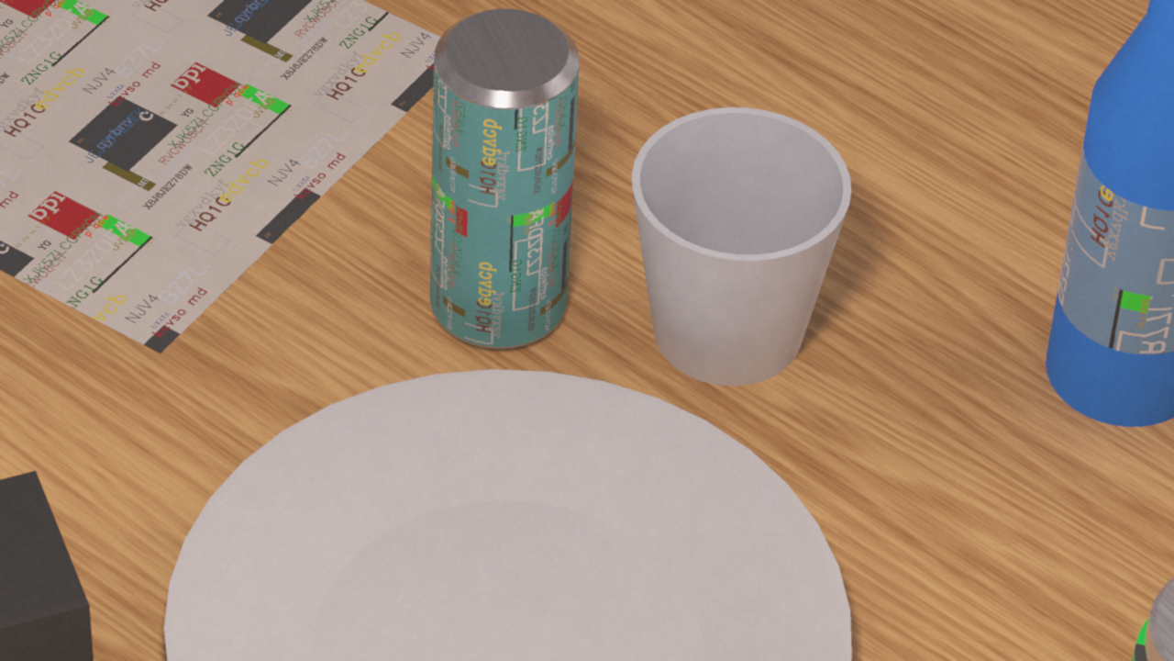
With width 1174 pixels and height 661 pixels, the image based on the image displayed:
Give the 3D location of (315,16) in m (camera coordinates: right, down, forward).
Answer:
(-0.112, -0.130, 1.705)

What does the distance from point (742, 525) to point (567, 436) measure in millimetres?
77

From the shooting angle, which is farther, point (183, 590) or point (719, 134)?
point (719, 134)

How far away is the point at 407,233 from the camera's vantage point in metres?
1.619

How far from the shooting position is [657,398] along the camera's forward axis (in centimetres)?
153.6

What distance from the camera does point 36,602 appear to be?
1416 mm

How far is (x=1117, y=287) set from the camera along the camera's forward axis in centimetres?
151.3

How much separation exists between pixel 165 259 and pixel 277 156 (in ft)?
0.236

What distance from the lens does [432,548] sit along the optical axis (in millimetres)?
1501

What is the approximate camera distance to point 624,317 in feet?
5.224

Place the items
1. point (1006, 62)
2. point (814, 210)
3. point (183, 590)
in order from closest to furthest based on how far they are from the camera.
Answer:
point (183, 590) → point (814, 210) → point (1006, 62)

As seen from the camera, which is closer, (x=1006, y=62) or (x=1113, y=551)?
(x=1113, y=551)

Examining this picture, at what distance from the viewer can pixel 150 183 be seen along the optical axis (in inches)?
64.28

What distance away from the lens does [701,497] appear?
1.512 m

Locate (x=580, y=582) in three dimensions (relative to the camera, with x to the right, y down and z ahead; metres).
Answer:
(-0.002, 0.091, 1.493)

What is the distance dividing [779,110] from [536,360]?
0.174 meters

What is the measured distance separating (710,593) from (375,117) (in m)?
0.284
